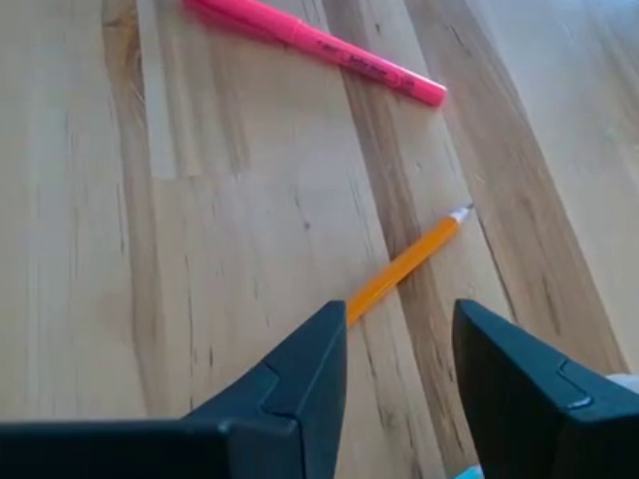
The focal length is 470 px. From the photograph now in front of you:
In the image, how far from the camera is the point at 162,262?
0.595 ft

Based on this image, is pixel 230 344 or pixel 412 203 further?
pixel 412 203

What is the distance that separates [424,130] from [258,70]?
8.1 centimetres

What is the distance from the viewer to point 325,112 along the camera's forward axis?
0.215 meters

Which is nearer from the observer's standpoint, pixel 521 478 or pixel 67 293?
pixel 521 478

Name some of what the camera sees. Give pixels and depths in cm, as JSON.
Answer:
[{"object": "orange pencil", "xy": [408, 265], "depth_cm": 18.7}]

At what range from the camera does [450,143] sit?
0.216m

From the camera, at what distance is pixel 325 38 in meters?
0.221

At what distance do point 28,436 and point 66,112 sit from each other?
0.637 ft

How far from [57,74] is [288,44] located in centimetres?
10.1

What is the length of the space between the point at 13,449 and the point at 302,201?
16.3 centimetres

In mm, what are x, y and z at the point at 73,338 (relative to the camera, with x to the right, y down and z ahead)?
(-84, 34, 168)

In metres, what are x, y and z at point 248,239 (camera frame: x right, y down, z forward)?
(-0.028, 0.000, 0.188)

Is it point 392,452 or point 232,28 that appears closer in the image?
point 392,452

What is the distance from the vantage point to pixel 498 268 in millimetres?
195

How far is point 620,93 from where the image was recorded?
0.241m

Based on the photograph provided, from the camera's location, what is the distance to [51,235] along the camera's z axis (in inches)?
7.12

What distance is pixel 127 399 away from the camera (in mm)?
163
